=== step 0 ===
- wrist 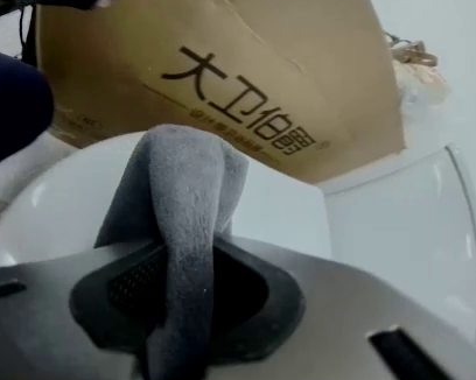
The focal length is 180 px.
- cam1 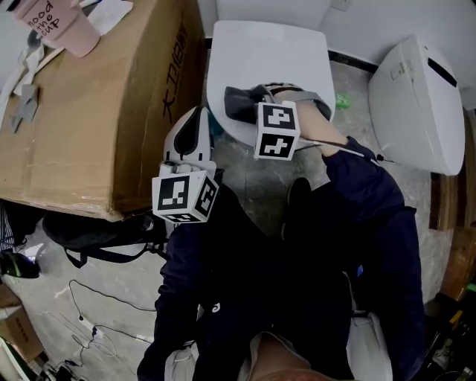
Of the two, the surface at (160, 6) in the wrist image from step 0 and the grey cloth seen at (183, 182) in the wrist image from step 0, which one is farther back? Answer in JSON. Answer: {"result": "surface at (160, 6) in the wrist image from step 0"}
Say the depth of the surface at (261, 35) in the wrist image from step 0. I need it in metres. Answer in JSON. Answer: {"result_m": 0.166}
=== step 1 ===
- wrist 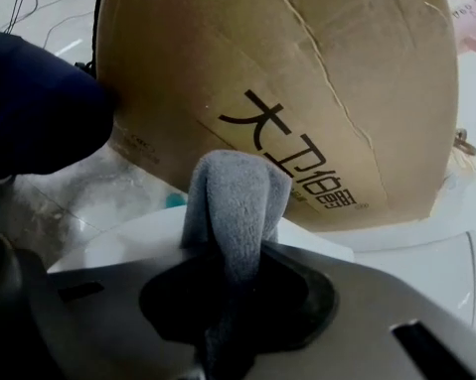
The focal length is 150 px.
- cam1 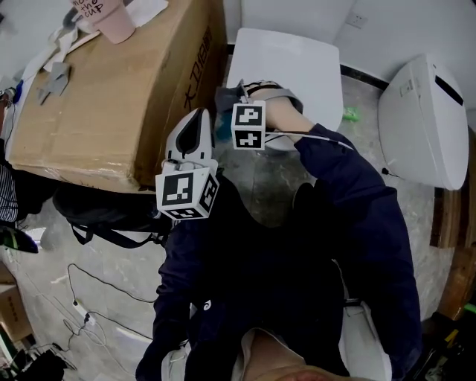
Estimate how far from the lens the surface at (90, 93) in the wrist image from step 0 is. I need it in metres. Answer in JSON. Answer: {"result_m": 0.207}
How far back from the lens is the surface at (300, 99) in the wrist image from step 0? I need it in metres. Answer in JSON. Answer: {"result_m": 0.272}
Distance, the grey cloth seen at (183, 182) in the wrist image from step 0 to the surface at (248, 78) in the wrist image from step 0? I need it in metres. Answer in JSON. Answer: {"result_m": 0.211}
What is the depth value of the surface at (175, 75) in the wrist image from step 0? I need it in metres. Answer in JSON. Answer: {"result_m": 0.206}
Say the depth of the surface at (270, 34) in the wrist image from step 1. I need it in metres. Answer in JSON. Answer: {"result_m": 0.085}
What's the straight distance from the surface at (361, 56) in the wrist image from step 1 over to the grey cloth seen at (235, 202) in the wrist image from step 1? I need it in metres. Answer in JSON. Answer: {"result_m": 0.160}
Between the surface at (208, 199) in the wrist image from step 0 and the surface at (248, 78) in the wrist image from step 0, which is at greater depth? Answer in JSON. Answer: {"result": "surface at (248, 78) in the wrist image from step 0"}
